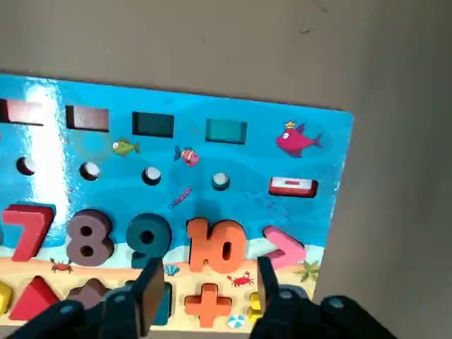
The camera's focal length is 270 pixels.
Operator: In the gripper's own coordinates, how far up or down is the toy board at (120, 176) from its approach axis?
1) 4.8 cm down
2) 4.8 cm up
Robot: 2
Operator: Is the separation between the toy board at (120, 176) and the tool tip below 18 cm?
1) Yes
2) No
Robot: 1
